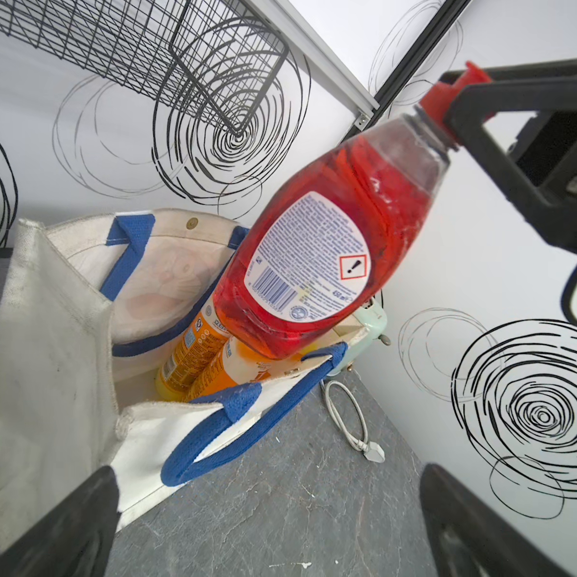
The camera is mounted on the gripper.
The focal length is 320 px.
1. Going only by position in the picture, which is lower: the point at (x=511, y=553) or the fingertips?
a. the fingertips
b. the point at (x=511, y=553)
b
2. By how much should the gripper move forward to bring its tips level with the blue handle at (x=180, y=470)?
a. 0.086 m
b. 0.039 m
a
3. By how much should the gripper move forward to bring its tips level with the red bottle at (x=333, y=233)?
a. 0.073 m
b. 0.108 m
b
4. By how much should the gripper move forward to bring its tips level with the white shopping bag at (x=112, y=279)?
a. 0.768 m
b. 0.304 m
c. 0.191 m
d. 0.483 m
c
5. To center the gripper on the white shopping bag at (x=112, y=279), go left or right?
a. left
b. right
a
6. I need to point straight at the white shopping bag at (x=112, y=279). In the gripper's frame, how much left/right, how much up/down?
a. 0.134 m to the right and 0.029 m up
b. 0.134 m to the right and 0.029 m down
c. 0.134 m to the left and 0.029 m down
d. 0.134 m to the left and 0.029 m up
c
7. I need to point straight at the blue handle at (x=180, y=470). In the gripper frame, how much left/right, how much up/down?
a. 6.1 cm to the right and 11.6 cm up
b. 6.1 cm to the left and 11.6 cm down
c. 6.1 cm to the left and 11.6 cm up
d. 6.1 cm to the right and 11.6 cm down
b
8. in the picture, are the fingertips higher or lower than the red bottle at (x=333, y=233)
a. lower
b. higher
a
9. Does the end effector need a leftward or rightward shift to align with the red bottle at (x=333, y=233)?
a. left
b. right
b
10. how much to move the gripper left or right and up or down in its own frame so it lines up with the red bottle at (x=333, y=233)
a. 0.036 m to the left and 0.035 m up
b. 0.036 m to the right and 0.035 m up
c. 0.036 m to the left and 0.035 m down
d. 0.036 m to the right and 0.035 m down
b
